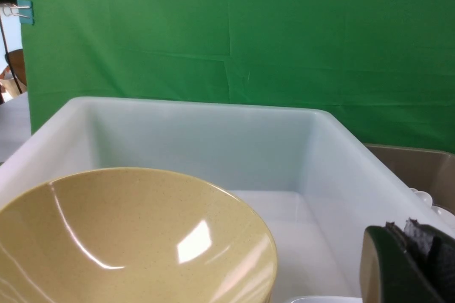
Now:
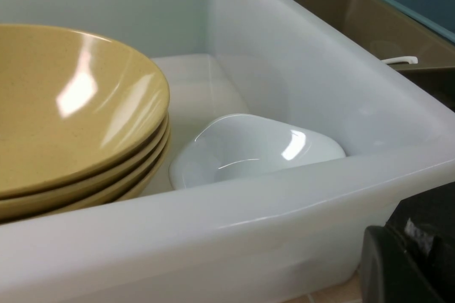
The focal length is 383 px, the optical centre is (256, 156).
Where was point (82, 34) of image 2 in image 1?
[206, 184]
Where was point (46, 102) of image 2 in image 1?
[163, 238]
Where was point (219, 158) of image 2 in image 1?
out of view
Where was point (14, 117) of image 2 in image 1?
[134, 249]
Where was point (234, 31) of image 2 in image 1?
[329, 182]
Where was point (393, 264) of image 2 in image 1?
on the gripper
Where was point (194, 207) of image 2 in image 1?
out of view
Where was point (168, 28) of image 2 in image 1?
[266, 167]
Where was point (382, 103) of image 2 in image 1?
out of view
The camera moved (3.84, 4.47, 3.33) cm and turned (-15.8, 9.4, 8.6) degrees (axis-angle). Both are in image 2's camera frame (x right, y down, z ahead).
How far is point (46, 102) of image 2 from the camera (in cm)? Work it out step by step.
In image 1: (163, 238)
Lens distortion: small
With the camera's turn undone = (163, 238) rotated by (15.8, -9.4, -8.6) degrees = (102, 151)
Parallax in x = 102 − 46 = 56 px
Pixels from centre = 102 − 256 = -154 px
Depth = (focal length × move right − pixels from centre × move ahead) ÷ parallax = (383 × 3.84 − (-154) × 3.33) ÷ 56 = (1470.72 − (-512.82)) ÷ 56 = 1983.54 ÷ 56 = 35.4 cm
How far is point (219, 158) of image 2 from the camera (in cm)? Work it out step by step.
In image 1: out of view, so can't triangulate
Estimated depth ≈ 30.8 cm
